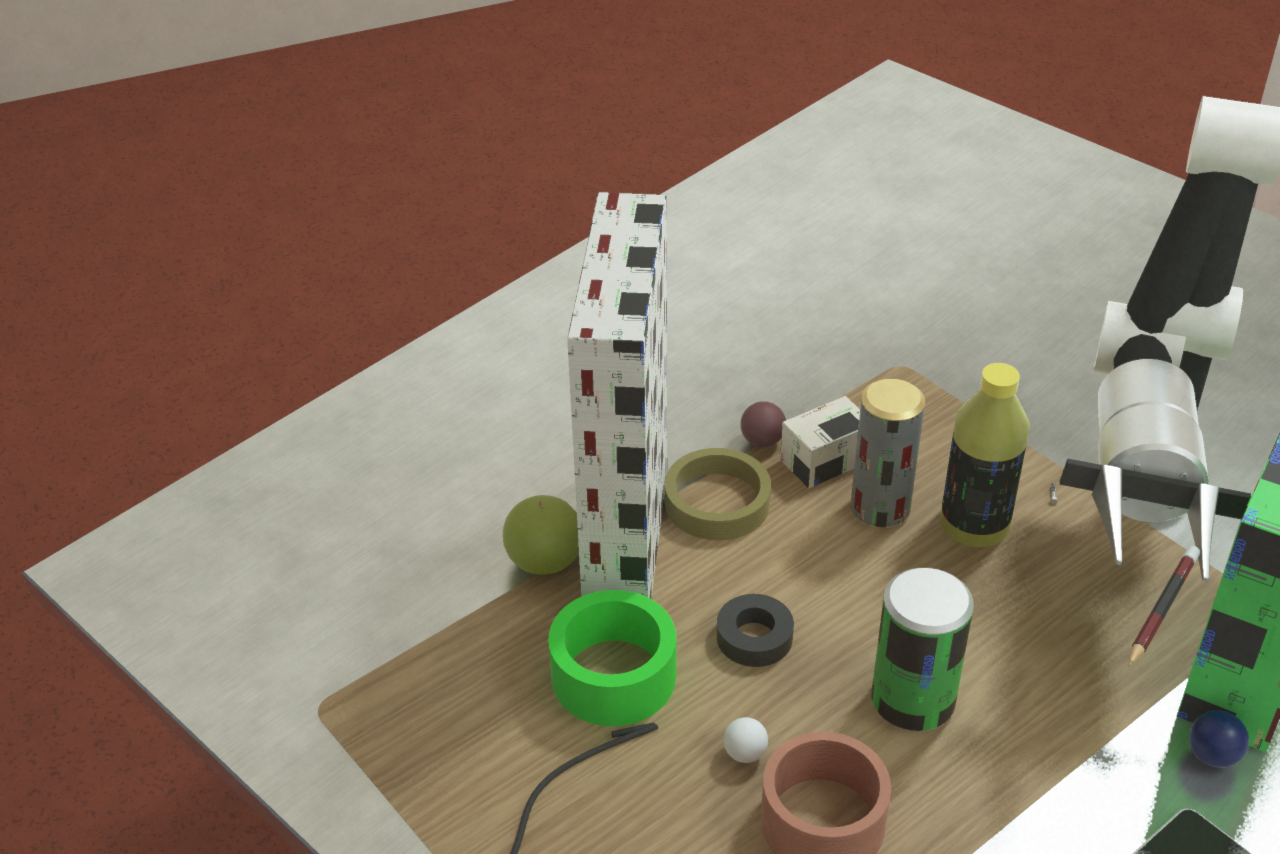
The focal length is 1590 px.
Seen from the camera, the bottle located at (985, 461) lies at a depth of 1.32 metres.
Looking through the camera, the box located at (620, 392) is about 1.16 metres away.
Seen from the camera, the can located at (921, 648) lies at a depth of 1.17 metres.
